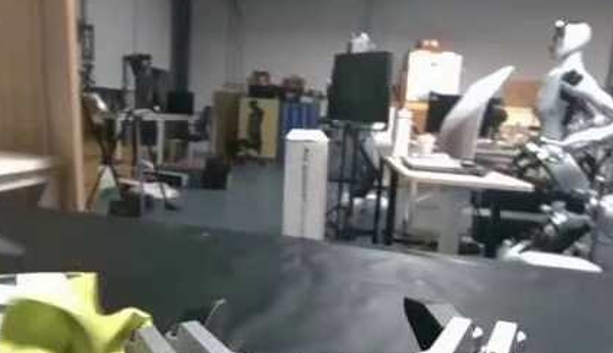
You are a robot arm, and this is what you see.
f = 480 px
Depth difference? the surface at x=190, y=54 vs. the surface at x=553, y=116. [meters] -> 5.25m
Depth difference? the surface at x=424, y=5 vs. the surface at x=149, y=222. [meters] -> 6.77m
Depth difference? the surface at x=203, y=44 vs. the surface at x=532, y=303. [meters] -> 7.34m
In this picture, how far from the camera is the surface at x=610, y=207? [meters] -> 1.41m
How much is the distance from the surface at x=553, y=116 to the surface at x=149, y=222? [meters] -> 2.55m
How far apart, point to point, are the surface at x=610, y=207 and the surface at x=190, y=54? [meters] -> 7.37m
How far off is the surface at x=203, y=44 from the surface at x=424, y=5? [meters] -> 3.55m
